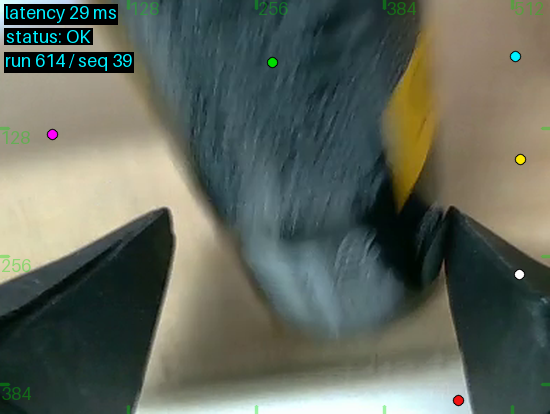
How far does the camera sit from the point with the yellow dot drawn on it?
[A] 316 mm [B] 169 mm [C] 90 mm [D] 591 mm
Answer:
[B]
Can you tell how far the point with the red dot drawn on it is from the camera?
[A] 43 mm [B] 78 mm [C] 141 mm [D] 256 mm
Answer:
[C]
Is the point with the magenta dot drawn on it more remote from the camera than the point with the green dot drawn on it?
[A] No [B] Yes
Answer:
[B]
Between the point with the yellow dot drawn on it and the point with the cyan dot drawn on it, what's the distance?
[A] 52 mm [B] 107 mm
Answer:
[A]
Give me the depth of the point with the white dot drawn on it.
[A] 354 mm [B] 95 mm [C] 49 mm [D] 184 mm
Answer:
[B]
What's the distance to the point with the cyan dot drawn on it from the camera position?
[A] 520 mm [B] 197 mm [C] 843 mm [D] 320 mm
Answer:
[B]
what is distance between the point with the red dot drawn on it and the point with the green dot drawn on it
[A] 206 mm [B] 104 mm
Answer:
[B]
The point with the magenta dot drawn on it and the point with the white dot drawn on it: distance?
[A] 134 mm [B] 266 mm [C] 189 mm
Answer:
[C]
